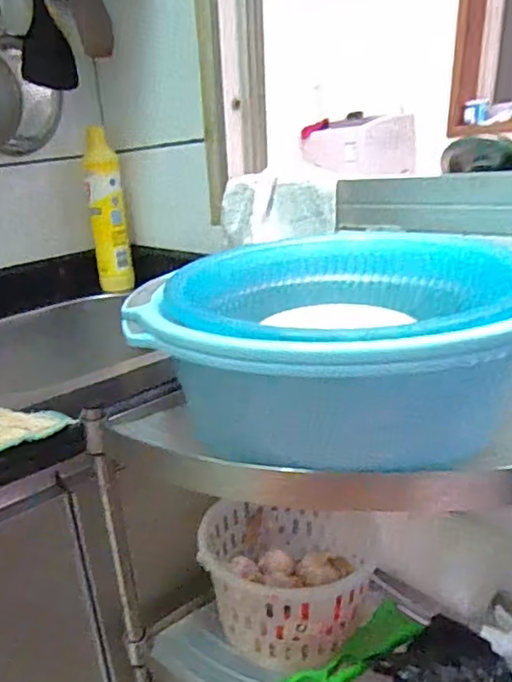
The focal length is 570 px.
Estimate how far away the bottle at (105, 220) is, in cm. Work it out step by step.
Edges: (97, 125), (118, 294)
Actual size ≈ 27.2 cm
Size in the image = sqrt((118 - 97)^2 + (294 - 125)^2) = 170 px
Depth = focal length * actual size / size in the image = 570 * 27.2 / 170 = 91.2 cm
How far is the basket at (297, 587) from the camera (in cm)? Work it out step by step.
Edges: (197, 559), (376, 559)
Actual size ≈ 18.8 cm
Size in the image = 376 - 197 = 179 px
Depth = focal length * actual size / size in the image = 570 * 18.8 / 179 = 59.9 cm
